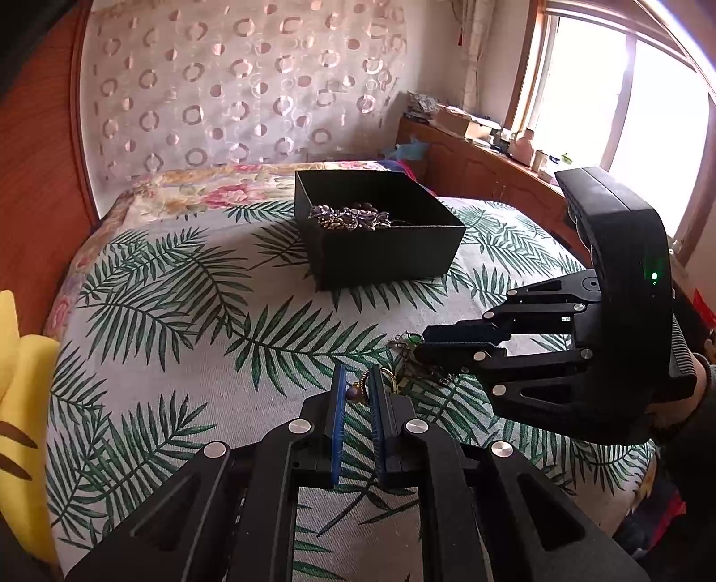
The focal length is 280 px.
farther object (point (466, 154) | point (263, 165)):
point (466, 154)
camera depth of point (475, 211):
39.7 centimeters
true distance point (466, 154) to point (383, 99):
83.9 centimeters
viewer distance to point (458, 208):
38.6 centimeters
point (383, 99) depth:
168.0 centimeters
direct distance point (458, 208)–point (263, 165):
110.3 centimeters
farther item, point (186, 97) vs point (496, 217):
point (186, 97)
